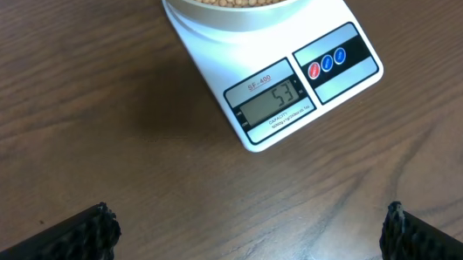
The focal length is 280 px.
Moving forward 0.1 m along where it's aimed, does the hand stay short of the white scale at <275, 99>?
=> yep
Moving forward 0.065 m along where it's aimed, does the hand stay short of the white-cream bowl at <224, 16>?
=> yep
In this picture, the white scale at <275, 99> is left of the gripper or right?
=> right
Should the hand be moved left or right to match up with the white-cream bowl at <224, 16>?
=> left
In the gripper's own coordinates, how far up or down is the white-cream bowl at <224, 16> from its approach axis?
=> 0.055 m up
